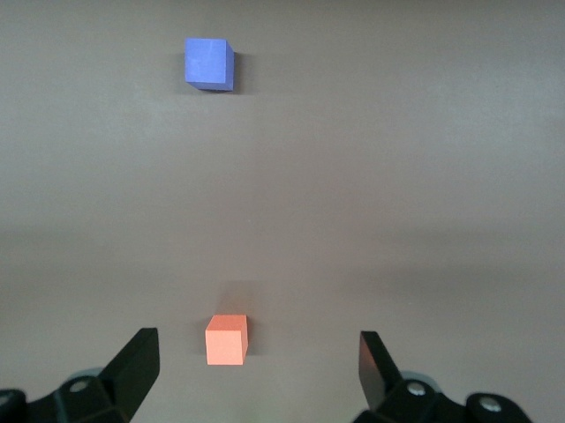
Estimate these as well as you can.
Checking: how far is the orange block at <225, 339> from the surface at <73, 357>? Straight line: 32.3 centimetres.
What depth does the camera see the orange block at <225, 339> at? The depth is 56.8 centimetres.
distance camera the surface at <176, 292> Estimated at 61.7 centimetres.
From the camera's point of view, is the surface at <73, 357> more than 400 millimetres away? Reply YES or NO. YES.
